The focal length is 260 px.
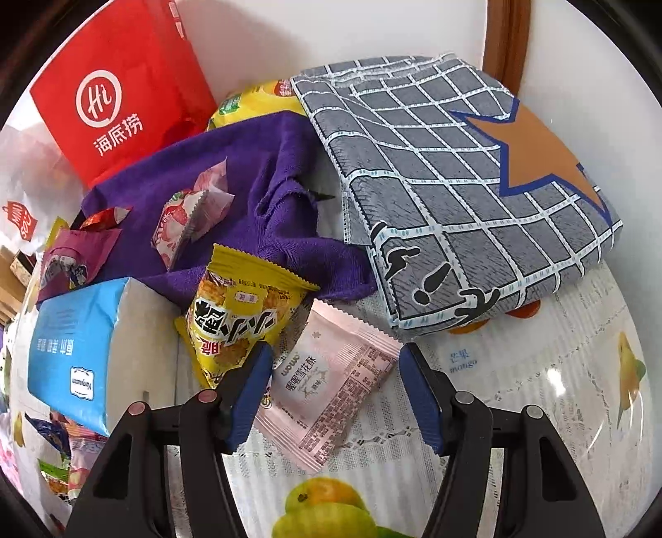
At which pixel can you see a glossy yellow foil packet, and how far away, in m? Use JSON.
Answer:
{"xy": [240, 315], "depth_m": 0.102}

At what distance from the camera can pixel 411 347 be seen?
98 millimetres

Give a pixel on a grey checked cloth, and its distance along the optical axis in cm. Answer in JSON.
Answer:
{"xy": [455, 199], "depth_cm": 14.2}

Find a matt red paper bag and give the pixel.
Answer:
(116, 87)

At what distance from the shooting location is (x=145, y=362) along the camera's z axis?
10.4cm

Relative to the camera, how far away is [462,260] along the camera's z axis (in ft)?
0.369

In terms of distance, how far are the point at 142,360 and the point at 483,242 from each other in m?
0.195

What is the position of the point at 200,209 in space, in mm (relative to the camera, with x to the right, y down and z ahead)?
(-97, -52, 160)

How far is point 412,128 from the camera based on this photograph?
196mm

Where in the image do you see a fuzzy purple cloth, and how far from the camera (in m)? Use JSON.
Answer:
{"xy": [265, 174], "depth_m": 0.197}

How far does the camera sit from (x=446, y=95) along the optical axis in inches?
8.41

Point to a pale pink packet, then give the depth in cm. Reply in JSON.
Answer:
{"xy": [331, 389], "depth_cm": 11.2}

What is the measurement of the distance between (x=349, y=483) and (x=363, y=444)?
2.3 centimetres

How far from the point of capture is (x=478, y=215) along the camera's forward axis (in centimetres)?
13.5

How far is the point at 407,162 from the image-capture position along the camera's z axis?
158mm

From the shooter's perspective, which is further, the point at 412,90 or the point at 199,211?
the point at 412,90

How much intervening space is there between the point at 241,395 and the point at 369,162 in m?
0.134

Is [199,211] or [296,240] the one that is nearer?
[296,240]

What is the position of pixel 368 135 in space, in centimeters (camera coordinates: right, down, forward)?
(2.3, -10.3, 15.9)

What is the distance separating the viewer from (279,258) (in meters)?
0.124

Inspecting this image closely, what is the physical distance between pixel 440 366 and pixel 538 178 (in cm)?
18.3

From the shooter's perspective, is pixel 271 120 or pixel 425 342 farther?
pixel 271 120
